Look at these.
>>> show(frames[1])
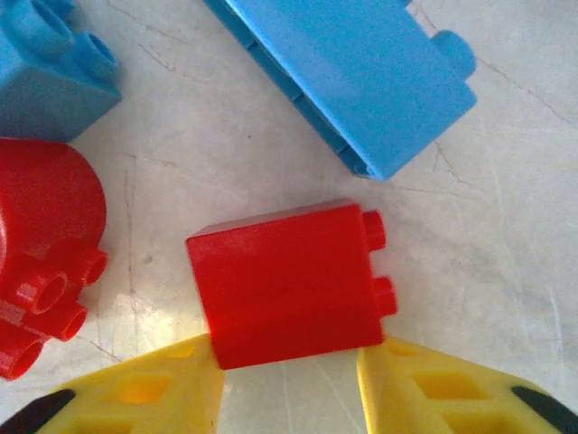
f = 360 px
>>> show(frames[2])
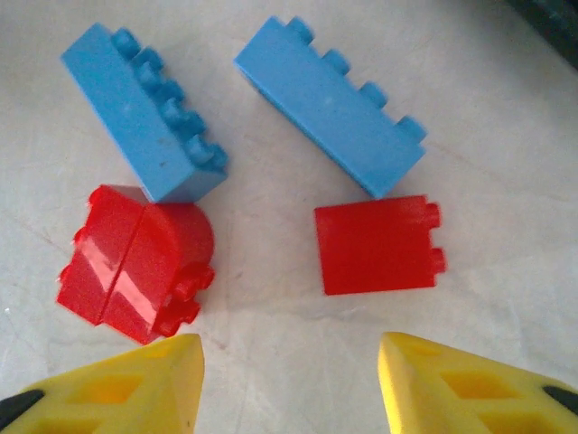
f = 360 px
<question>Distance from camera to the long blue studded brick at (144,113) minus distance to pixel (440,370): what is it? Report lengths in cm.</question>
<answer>4.9 cm</answer>
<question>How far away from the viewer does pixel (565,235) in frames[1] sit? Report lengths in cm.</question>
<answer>8.7 cm</answer>
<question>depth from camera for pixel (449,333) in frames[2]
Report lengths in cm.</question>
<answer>13.3 cm</answer>
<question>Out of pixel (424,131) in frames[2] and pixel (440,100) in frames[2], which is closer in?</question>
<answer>pixel (424,131) in frames[2]</answer>
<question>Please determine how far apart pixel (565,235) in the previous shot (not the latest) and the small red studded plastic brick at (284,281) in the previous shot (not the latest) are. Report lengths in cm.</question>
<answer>7.1 cm</answer>
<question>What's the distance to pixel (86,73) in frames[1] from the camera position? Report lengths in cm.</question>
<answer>7.4 cm</answer>
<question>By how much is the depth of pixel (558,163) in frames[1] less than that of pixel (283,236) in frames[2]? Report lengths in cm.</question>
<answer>5.9 cm</answer>
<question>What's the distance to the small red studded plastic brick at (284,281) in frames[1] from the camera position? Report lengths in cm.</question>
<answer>7.4 cm</answer>
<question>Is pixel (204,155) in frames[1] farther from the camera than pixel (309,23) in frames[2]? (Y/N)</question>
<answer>N</answer>
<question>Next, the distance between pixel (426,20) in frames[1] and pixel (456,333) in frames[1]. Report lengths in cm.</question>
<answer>7.7 cm</answer>
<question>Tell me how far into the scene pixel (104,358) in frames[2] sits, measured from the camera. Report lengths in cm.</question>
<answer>16.3 cm</answer>
